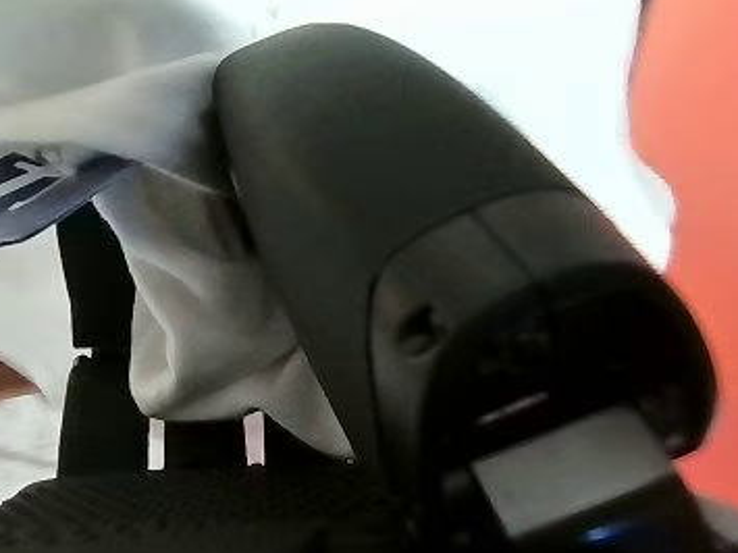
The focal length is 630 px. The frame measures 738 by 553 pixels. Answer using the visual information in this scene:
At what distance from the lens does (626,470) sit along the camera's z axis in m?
0.05

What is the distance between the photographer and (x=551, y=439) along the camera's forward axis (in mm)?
53

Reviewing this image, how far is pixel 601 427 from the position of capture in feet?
0.18

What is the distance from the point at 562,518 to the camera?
49 millimetres
